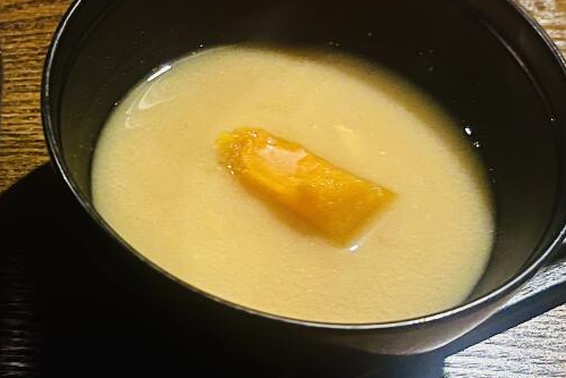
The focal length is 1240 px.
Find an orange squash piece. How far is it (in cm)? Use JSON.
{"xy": [303, 183], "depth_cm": 27.6}
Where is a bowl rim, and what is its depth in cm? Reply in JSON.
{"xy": [277, 316], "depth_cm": 22.7}
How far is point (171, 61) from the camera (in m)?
0.30
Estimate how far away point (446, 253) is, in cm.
27.4
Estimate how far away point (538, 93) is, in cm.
27.0
